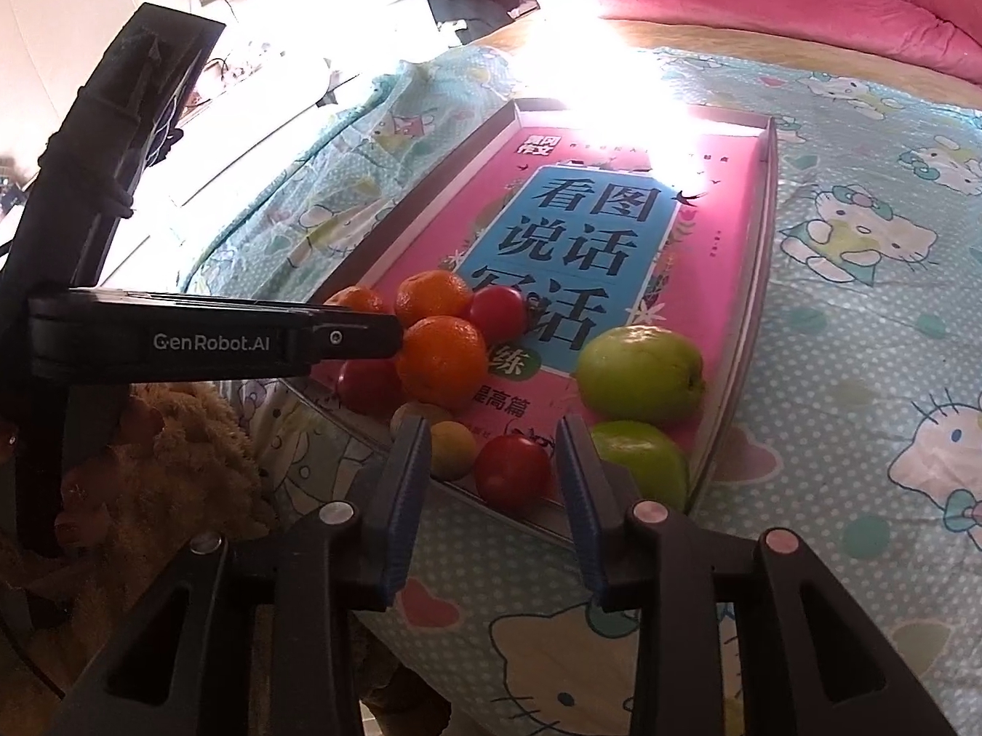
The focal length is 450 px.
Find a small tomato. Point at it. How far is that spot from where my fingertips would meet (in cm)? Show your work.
Where the fingertips would meet: pixel (500, 436), depth ≈ 12.9 cm
Small tomato: pixel (513, 469), depth ≈ 14.7 cm
Forward = object depth − fingertip depth = 14.7 − 12.9 = 1.8 cm
Right of the fingertips ≈ 0.4 cm
Down from the fingertips ≈ 1.7 cm
Straight-line distance = √(forward² + right² + down²) = √(1.8² + 0.4² + 1.7²) = 2.5 cm
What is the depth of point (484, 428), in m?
0.19
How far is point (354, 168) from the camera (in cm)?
40.6
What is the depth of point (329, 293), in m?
0.25
